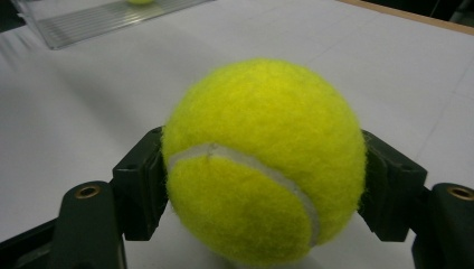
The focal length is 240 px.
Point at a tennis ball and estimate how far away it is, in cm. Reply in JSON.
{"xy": [264, 148], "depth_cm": 4.9}
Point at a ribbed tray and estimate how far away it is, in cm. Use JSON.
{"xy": [65, 29], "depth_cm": 29.2}
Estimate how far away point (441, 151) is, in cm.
16.7
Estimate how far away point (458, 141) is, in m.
0.174
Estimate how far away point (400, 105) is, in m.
0.201
